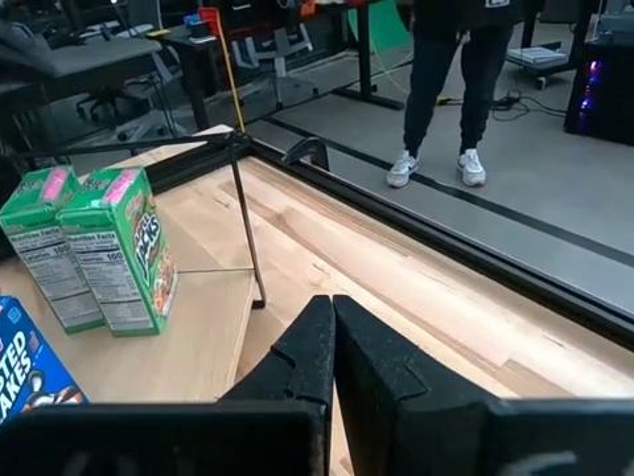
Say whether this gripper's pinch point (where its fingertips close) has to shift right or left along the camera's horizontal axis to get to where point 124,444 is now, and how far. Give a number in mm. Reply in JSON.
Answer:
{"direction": "left", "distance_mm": 21}

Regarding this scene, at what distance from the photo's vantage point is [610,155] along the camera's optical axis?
2.269 meters

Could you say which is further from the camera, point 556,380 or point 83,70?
point 83,70

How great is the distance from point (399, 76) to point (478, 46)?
6.325 feet

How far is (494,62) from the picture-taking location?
1941 millimetres

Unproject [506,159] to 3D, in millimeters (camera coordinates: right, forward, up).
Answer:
(1011, 2355, 421)

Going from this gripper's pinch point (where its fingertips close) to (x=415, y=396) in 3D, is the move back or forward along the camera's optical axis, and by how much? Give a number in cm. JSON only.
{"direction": "back", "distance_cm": 5.0}

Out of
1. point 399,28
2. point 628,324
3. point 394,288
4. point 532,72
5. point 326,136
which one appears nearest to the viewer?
point 628,324

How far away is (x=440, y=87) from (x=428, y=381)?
84.89 inches

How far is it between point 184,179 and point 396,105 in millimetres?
2785

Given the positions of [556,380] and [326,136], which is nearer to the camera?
[556,380]

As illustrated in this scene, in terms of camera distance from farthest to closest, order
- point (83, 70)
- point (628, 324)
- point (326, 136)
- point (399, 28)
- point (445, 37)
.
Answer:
point (399, 28) → point (326, 136) → point (445, 37) → point (83, 70) → point (628, 324)

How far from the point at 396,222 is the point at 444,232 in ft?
0.191

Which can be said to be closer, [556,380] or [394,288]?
[556,380]

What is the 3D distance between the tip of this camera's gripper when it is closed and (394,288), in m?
0.337

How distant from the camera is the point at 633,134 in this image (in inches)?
90.23

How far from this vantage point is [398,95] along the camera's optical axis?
3.343 meters

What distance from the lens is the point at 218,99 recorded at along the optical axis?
3.612 m

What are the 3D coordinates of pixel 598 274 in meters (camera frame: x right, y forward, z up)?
(1.012, 1.594, -0.131)

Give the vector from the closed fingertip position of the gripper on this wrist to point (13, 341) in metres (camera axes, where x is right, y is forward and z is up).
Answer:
(-0.161, 0.102, -0.035)

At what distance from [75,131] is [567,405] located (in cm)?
376.8

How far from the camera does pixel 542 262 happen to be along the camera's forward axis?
167.6 centimetres

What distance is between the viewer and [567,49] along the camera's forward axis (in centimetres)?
334.7

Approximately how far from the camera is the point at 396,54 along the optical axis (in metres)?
4.271

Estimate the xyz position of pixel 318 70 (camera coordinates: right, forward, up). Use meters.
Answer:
(0.013, 4.112, 1.594)

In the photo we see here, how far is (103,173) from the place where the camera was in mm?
327

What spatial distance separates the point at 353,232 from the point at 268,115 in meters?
3.034
